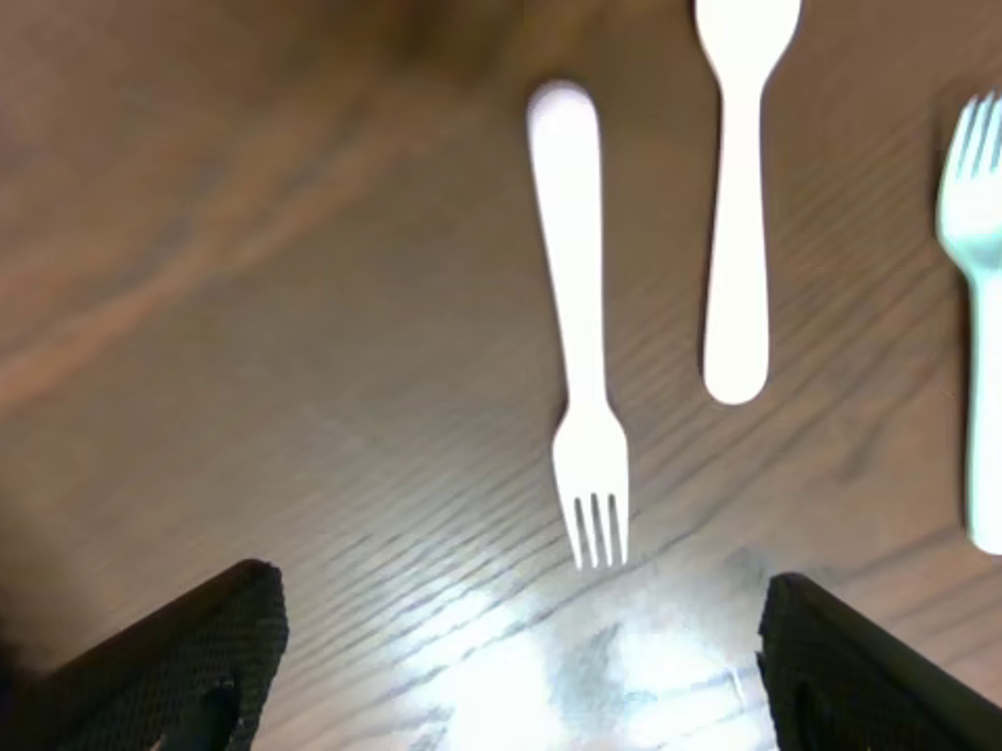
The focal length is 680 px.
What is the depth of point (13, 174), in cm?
22.0
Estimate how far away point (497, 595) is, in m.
0.249
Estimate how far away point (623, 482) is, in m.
0.242
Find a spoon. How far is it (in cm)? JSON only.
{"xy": [735, 343], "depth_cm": 23.3}
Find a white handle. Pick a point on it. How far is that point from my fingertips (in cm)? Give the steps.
Where the fingertips would meet: at (516, 621), depth ≈ 9.5 cm
White handle: at (562, 117), depth ≈ 21.9 cm
Ahead = object depth - fingertip depth = 21.9 - 9.5 = 12.4 cm
Right of the fingertips ≈ 1.5 cm
Down from the fingertips ≈ -11.8 cm
Straight-line distance = √(ahead² + right² + down²) = √(12.4² + 1.5² + (-11.8)²) = 17.2 cm
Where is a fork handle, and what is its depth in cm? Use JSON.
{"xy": [998, 472], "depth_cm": 24.3}
